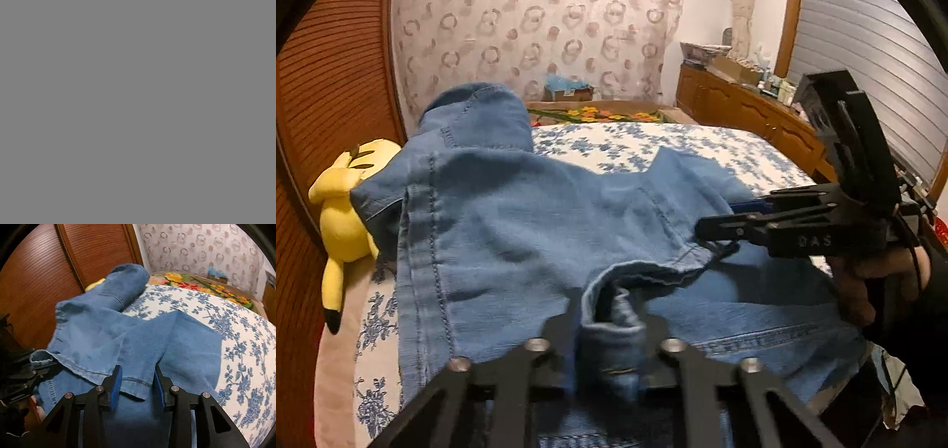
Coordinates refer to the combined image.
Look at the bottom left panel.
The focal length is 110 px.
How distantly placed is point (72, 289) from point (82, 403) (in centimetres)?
87.1

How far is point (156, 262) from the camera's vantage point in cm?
162.7

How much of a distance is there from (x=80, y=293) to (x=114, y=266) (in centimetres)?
41.2

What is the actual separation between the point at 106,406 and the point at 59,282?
86.2 cm

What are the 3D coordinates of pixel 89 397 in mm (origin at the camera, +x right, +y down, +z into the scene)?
(-35, 40, 64)

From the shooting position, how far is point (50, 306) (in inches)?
21.64

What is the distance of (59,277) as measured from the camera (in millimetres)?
513

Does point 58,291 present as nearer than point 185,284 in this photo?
Yes

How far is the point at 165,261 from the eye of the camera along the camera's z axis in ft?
5.00

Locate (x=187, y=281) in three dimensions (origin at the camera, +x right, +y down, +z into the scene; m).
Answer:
(0.532, -0.651, 0.948)

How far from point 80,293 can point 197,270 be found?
1782mm

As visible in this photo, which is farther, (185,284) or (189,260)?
(189,260)

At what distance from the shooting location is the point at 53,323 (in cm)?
61.0

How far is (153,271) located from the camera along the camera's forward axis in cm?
183.6

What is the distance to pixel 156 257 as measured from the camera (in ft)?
5.08

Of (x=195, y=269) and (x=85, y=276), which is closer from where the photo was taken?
(x=85, y=276)

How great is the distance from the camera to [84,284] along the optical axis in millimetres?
674
